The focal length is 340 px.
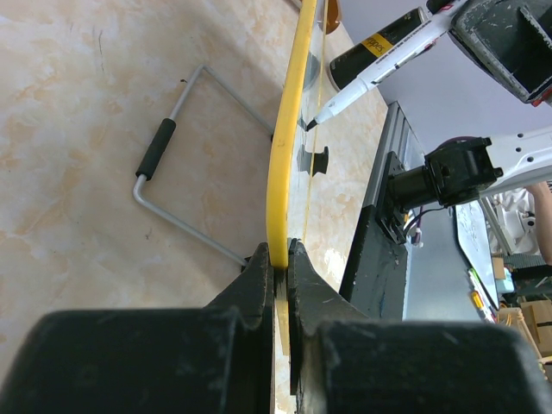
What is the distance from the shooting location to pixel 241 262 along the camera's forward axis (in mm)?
269

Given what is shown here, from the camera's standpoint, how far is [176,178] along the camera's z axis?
0.808 feet

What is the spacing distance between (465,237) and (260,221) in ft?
2.554

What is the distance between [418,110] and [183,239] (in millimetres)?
707

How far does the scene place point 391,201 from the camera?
0.543 meters

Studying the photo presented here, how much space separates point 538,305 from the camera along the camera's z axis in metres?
3.469

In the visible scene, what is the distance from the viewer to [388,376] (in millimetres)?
34

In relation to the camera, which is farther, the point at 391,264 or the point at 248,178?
the point at 391,264

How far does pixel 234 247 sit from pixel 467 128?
71.7cm

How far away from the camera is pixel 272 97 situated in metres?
0.378

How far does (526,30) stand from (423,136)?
2.263ft

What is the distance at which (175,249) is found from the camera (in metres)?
0.229

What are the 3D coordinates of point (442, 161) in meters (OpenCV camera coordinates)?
(0.234, -0.066, 0.482)

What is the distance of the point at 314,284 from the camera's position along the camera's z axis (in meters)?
0.096

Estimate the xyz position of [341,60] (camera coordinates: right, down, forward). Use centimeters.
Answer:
(9.2, -22.0, 50.3)

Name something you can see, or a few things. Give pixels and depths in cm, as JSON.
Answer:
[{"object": "black sleeve", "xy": [157, 149], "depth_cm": 23.4}]

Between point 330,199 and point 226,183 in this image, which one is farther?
point 330,199

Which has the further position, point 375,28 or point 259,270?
point 375,28
